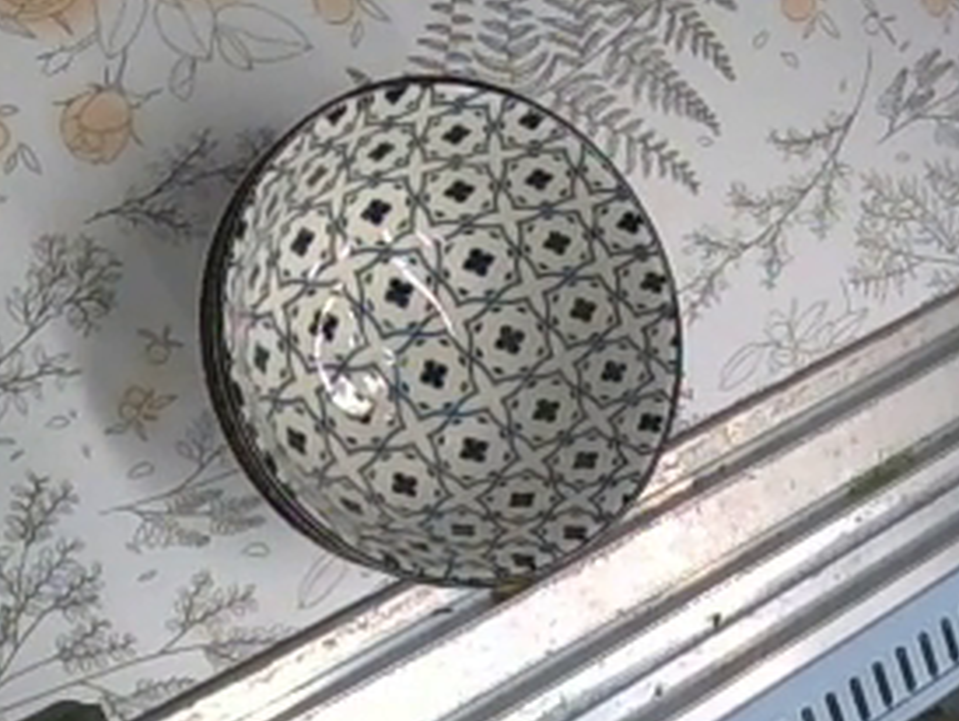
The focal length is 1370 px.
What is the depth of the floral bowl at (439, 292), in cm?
30.4
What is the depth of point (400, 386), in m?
0.300
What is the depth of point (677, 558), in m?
0.427
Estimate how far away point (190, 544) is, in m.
0.357
